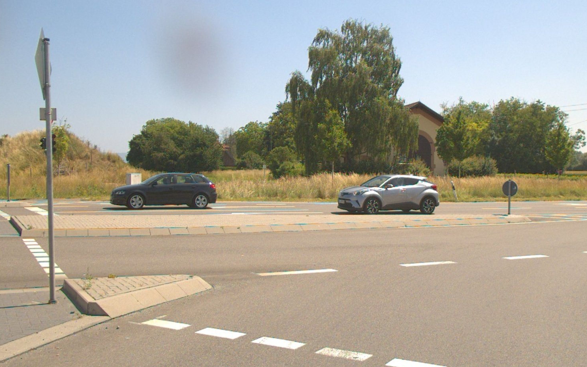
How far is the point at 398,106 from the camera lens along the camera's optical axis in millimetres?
64189

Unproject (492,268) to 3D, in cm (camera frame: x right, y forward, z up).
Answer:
(375, 1198, -153)

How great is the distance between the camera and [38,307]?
24.0ft

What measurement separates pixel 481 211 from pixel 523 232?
8.19 meters

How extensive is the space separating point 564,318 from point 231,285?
14.8 feet

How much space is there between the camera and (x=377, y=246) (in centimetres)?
1501

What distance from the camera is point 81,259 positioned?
463 inches

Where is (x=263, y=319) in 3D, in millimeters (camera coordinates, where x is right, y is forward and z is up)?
(-330, 7079, -1432)

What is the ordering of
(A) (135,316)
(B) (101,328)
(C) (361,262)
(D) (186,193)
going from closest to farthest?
(B) (101,328) → (A) (135,316) → (C) (361,262) → (D) (186,193)

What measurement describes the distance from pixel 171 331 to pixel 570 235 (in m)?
15.7

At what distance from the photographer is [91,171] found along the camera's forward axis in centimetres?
5445

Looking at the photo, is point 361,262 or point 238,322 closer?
point 238,322

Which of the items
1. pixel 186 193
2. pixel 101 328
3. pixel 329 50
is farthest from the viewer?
pixel 329 50

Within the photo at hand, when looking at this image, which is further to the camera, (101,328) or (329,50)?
(329,50)

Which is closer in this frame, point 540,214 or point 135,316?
point 135,316

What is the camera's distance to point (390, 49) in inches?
2498

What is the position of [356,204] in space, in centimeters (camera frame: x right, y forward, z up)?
(246, 2505, -80)

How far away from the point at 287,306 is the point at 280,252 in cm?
559

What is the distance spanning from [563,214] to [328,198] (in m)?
12.4

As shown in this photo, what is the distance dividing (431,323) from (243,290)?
2.91 m

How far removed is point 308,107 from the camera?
67303mm

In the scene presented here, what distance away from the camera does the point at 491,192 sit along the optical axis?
4055 centimetres

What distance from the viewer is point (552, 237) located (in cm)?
1836
